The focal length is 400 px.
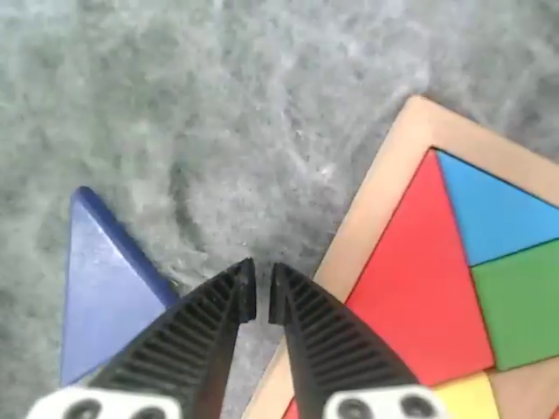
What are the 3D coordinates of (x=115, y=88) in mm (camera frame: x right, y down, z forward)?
(-46, -33, 114)

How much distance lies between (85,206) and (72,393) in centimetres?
5.9

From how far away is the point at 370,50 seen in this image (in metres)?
0.110

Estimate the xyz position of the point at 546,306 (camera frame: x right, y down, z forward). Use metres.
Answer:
(0.080, 0.030, 0.117)

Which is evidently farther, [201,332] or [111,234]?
[111,234]

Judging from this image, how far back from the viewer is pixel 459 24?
0.109 m

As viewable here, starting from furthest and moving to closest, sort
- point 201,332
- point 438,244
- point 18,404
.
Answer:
point 18,404
point 438,244
point 201,332

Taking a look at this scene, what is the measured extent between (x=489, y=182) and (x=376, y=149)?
0.105 feet

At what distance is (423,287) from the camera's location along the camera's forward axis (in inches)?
4.63

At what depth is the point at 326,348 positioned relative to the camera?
91 millimetres

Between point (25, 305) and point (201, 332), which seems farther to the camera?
point (25, 305)

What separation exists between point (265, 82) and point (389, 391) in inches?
3.27

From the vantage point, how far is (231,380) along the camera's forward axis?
0.438 feet

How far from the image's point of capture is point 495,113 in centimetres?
11.4

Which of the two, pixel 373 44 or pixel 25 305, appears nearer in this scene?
pixel 373 44

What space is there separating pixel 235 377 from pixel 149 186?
69 millimetres

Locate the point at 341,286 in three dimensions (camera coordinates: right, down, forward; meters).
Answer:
(0.020, 0.025, 0.120)

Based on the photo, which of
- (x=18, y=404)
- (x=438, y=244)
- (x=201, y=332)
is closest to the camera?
(x=201, y=332)

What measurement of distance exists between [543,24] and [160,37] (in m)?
0.106

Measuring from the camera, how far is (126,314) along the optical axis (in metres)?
0.126

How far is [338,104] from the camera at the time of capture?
0.373 feet

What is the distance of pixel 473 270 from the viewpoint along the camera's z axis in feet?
0.381
